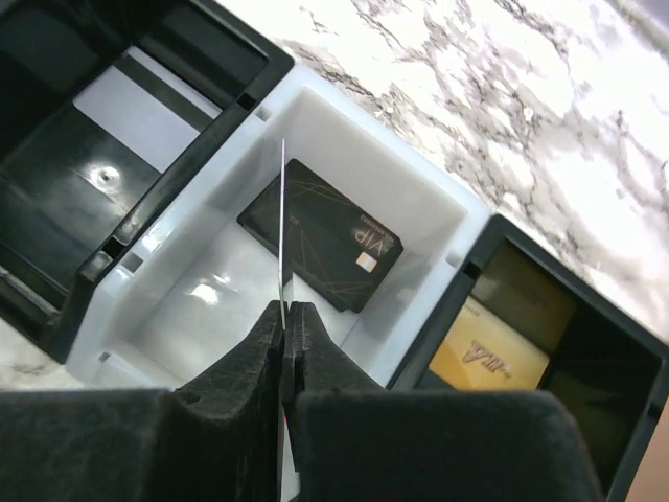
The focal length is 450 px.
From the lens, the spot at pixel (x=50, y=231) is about 24.5 cm away.
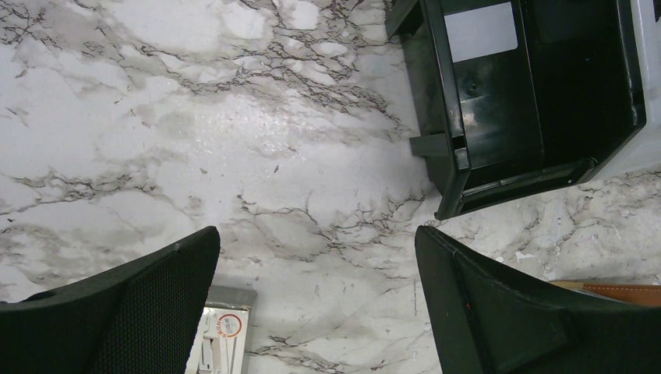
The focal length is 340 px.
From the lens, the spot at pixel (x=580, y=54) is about 22.5 cm away.
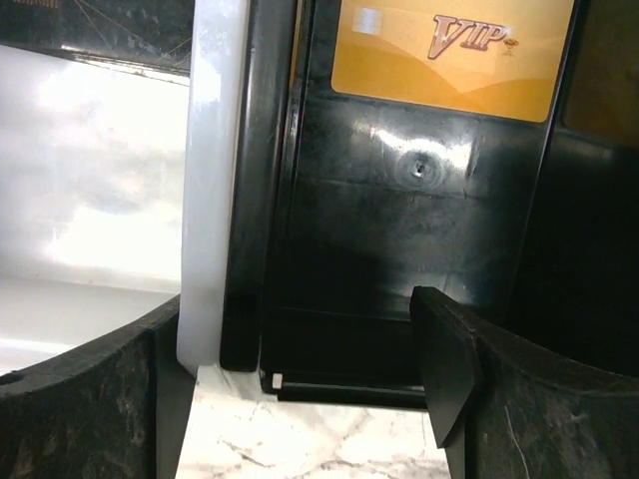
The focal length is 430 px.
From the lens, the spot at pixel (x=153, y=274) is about 18.3 cm away.
